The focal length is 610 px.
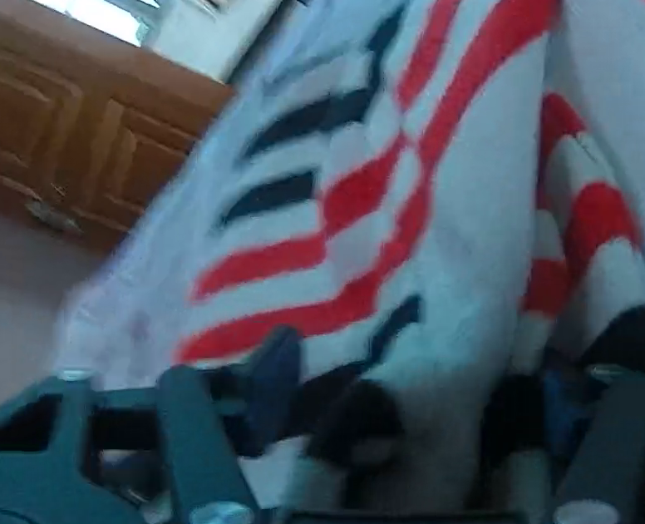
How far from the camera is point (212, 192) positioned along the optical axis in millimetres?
550

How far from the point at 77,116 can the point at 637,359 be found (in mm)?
2433

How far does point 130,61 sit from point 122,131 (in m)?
0.370

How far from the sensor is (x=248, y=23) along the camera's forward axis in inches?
144.59

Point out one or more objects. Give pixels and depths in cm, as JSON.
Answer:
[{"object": "wooden door", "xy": [7, 113], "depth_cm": 209.5}]

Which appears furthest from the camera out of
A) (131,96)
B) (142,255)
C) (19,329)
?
(131,96)

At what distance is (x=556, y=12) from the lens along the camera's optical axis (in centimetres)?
16.7

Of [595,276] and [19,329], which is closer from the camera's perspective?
[595,276]

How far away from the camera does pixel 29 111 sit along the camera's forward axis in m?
2.142

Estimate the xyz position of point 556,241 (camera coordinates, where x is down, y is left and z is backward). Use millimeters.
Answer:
(-4, -48, -122)

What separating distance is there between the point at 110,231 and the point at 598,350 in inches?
87.82

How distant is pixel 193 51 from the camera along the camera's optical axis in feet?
12.638

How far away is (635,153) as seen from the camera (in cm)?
14.0

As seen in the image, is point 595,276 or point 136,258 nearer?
point 595,276

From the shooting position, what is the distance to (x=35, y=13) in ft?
7.556

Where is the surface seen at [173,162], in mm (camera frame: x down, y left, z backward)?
(-380, 593, -2393)

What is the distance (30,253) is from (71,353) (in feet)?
4.209

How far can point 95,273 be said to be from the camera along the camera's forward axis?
7.177 ft
